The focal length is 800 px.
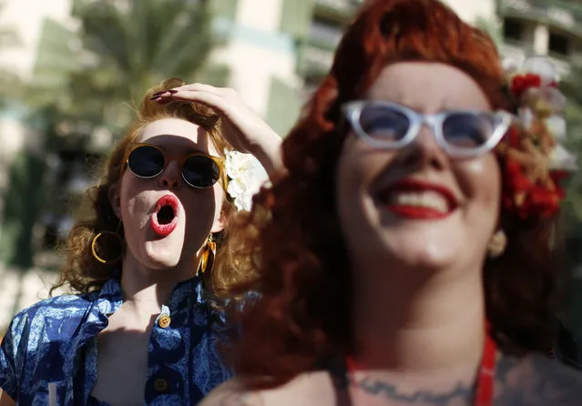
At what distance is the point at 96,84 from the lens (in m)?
15.4

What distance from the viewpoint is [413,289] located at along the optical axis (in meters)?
1.33

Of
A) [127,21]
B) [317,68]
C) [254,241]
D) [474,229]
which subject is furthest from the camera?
[317,68]

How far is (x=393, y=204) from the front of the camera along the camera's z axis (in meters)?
1.34

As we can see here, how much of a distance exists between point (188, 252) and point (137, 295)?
212mm

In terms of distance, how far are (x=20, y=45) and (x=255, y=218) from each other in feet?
55.5

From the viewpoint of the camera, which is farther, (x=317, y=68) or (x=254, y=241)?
(x=317, y=68)

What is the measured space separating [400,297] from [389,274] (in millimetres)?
45

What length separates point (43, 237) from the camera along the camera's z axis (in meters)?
17.0

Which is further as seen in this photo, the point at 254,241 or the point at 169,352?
the point at 169,352

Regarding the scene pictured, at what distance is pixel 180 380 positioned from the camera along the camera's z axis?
2.28 metres

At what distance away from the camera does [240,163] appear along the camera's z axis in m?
2.47

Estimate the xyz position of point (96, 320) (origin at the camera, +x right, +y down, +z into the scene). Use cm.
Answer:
(-59, 35, 239)

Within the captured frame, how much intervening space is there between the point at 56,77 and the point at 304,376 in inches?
636

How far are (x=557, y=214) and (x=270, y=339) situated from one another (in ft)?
1.85

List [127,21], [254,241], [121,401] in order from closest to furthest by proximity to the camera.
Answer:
1. [254,241]
2. [121,401]
3. [127,21]

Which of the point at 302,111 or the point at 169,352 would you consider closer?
the point at 302,111

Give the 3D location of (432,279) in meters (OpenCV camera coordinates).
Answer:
(0.23, 0.13, 1.32)

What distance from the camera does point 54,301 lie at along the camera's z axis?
2562mm

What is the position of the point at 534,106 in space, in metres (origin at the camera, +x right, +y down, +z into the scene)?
(0.43, -0.17, 1.41)

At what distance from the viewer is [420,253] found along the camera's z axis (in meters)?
1.29

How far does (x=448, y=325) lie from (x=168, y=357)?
1.15 metres

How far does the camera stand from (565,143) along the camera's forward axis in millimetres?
1459
